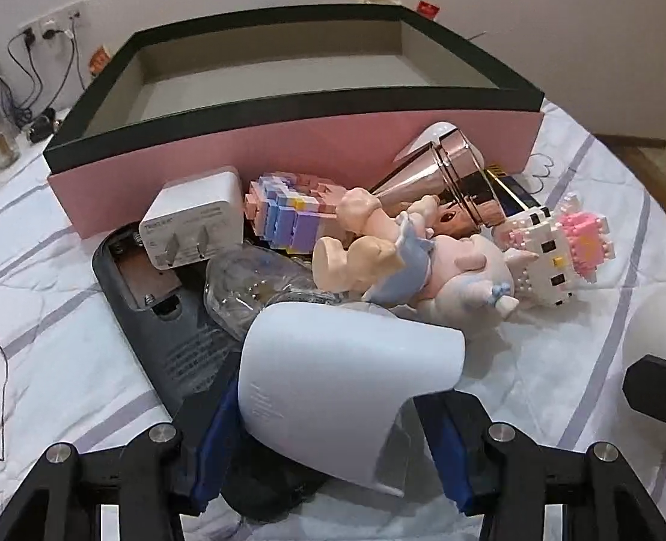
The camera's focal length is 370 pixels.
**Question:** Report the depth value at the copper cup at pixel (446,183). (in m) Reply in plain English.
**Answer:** It's 0.145m away.

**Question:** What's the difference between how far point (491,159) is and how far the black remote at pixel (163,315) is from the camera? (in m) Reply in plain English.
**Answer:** It's 0.071m deeper.

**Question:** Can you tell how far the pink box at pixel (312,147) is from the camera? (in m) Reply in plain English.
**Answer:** It's 0.178m away.

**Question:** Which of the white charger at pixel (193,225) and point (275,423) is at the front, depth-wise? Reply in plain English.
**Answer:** It's point (275,423).

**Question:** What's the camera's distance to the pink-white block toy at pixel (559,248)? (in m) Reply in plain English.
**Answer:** Depth: 0.140m.

